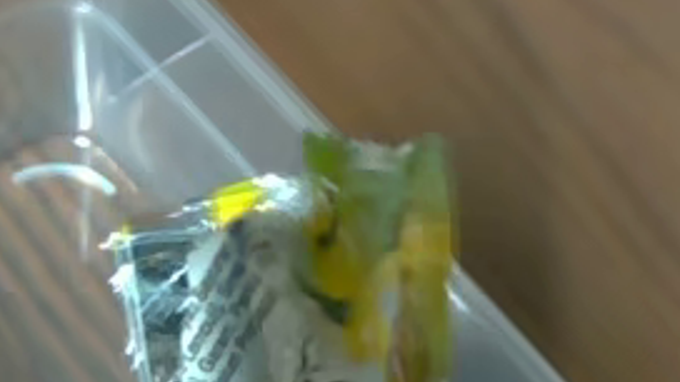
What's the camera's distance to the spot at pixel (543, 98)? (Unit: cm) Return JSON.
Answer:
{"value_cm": 34.3}
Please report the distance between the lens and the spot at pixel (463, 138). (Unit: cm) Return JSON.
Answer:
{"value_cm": 32.3}
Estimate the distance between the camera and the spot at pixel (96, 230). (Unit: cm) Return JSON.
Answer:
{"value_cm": 26.2}
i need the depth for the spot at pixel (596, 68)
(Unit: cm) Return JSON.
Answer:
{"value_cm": 35.8}
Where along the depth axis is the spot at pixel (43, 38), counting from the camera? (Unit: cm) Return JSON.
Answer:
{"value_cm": 22.8}
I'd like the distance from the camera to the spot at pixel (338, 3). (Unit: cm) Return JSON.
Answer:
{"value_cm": 33.3}
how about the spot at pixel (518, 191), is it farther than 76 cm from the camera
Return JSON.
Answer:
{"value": false}
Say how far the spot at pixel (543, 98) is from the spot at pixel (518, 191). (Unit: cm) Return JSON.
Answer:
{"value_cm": 4.7}
